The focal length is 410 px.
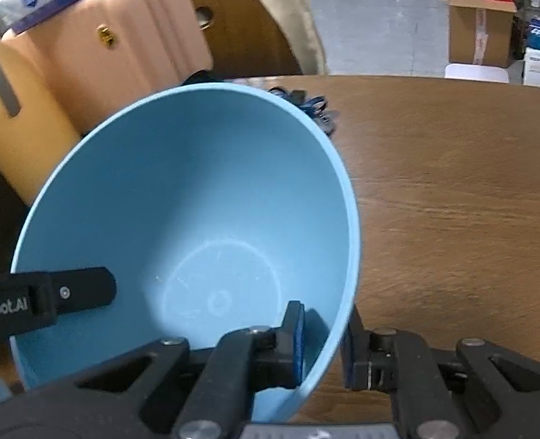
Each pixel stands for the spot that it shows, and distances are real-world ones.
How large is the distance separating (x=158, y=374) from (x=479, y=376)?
6.3 centimetres

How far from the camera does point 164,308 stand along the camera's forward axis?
0.632 ft

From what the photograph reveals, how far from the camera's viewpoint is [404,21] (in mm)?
2123

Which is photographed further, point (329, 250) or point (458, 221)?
point (458, 221)

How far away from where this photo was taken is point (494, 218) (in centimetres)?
36.2

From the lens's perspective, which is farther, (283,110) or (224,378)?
(283,110)

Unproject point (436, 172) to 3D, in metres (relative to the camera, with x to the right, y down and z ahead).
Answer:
(0.181, -0.052, 0.417)

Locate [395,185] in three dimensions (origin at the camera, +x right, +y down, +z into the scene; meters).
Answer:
(0.135, -0.037, 0.422)

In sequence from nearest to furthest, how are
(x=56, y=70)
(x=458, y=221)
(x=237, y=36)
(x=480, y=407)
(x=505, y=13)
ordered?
(x=480, y=407) < (x=458, y=221) < (x=56, y=70) < (x=237, y=36) < (x=505, y=13)

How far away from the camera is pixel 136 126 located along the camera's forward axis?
0.172 meters

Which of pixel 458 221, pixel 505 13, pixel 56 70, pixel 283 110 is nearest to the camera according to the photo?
pixel 283 110

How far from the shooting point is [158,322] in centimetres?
19.0

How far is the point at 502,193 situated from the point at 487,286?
11.4 centimetres

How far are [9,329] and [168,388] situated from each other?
70 millimetres

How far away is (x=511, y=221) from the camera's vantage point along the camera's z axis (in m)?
0.354

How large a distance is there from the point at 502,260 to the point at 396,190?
0.445ft

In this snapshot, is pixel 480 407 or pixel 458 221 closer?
pixel 480 407

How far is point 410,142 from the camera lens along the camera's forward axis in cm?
45.5

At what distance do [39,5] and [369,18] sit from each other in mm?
2244

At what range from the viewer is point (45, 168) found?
531 millimetres

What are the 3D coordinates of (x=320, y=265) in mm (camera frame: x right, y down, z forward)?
(19, 18, 155)

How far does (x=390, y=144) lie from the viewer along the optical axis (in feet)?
1.509

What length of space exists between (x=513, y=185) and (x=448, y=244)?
109 mm
